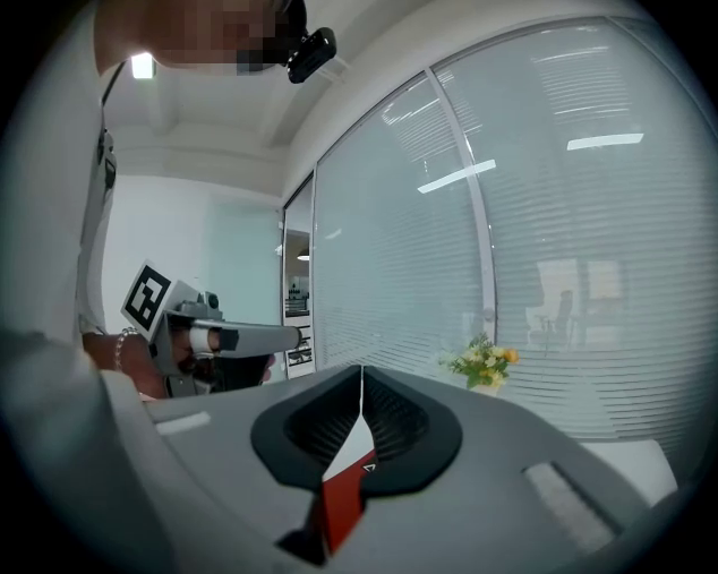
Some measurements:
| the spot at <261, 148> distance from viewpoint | 180.7 centimetres. |
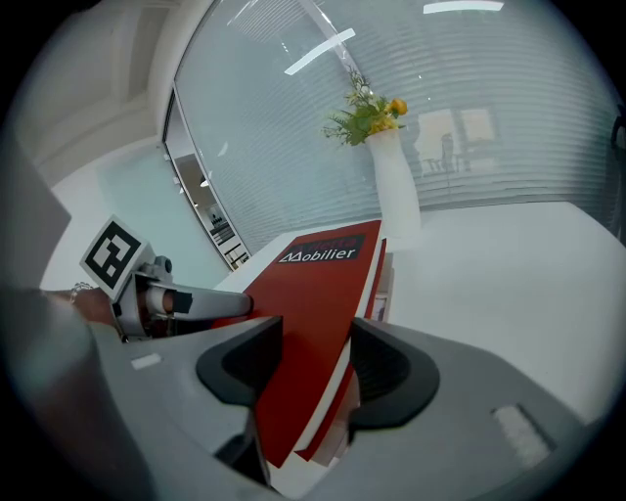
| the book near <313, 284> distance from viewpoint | 14.4 centimetres. |
